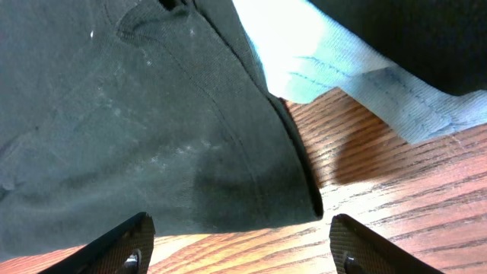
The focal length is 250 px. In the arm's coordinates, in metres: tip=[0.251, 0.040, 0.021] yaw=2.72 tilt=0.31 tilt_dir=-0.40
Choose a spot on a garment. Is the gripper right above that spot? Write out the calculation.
Garment: pixel (315, 57)
Where the gripper would land: (260, 182)
Error right in the picture: about 0.019 m
Error up in the picture: about 0.061 m
Picture right, in the arm's axes = (cos(yaw), sin(yaw)) = (cos(2.72), sin(2.72)) = (-0.912, 0.409)
Picture up, in the arm's axes = (-sin(yaw), cos(yaw)) = (-0.409, -0.912)
Move = error right * picture right + error up * picture up = 0.019 * (-0.912, 0.409) + 0.061 * (-0.409, -0.912) = (-0.042, -0.048) m
New position = tip + move = (0.251, 0.040) + (-0.042, -0.048) = (0.209, -0.008) m
Length of the move = sqrt((-0.042)^2 + (-0.048)^2) = 0.064 m
Lined up (within 0.02 m)? 0.064 >= 0.02, so no
